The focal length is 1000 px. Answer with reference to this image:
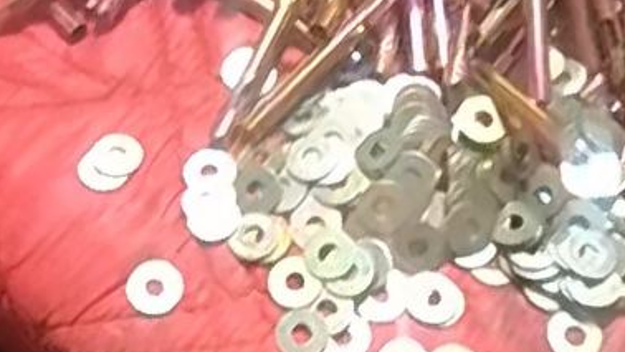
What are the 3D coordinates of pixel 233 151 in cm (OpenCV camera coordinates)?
(-3.5, -1.1, 44.4)

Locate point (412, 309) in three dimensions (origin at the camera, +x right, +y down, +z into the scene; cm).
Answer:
(4.1, 5.5, 41.5)

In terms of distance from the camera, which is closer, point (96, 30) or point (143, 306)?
point (143, 306)

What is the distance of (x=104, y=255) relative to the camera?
0.41 meters

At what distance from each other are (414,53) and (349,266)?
107 mm

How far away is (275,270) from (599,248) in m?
0.14

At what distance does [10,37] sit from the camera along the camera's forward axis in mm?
463

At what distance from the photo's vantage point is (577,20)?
1.553ft

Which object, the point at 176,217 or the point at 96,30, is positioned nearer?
the point at 176,217

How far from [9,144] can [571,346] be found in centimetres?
25.4

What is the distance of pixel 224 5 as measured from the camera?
480 millimetres

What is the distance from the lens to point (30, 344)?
16.31 inches

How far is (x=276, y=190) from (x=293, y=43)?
7.3 centimetres

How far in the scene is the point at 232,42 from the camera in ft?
1.55

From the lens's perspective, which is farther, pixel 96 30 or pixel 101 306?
pixel 96 30

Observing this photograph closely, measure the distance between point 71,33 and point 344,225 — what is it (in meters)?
0.16

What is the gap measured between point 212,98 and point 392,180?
0.09 metres

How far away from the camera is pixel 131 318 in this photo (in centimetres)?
40.5

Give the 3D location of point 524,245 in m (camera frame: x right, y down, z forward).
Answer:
(0.089, 0.029, 0.425)

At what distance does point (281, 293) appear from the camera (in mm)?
414

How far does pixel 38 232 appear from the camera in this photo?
41.7 centimetres
